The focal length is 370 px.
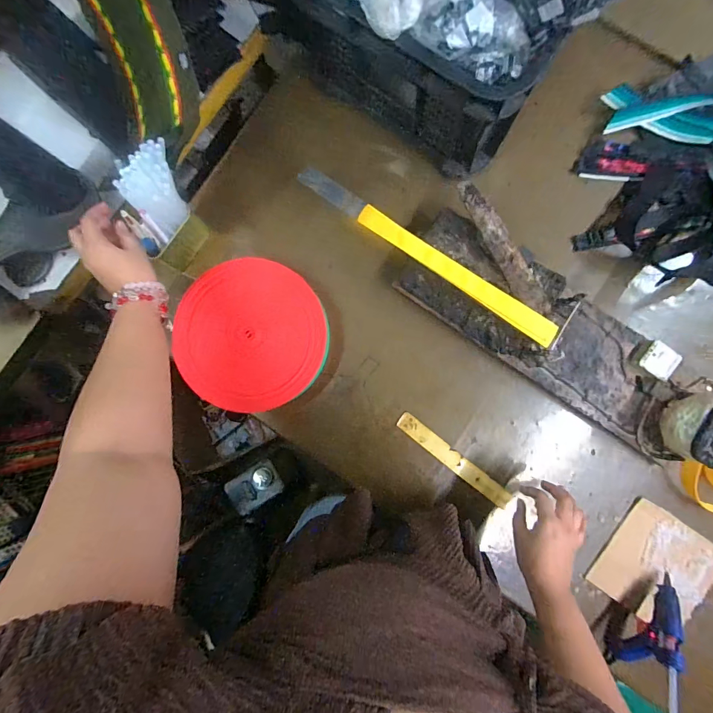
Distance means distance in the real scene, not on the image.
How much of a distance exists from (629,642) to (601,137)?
80.2cm

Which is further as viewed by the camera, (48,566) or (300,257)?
(300,257)

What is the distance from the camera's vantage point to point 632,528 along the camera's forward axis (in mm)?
579

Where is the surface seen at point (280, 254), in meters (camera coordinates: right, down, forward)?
(-0.138, -0.185, 0.663)

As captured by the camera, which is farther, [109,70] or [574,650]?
[109,70]

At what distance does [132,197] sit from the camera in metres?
0.459

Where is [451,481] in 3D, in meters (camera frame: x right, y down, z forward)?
(0.154, 0.202, 0.593)

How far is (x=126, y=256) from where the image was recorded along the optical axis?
0.453 metres

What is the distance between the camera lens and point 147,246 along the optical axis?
57.1 cm

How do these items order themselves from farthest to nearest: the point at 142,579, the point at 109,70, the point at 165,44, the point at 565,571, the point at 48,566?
1. the point at 109,70
2. the point at 165,44
3. the point at 565,571
4. the point at 142,579
5. the point at 48,566

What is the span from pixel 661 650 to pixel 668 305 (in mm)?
509

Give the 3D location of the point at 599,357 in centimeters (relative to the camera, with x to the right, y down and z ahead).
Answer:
(37.6, 0.1, 56.9)

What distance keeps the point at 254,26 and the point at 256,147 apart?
174mm

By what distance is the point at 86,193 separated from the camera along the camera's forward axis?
53.8cm

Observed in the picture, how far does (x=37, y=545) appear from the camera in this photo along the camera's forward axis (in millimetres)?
228

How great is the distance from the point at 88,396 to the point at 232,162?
47.2 cm

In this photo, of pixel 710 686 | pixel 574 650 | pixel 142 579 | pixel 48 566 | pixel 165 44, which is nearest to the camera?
pixel 48 566

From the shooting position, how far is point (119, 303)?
431 mm

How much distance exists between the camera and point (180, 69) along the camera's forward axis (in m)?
0.489

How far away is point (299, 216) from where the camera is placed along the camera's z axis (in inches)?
25.61

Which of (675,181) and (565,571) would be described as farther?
(675,181)

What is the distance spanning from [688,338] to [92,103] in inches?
40.30

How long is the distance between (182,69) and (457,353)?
1.840ft
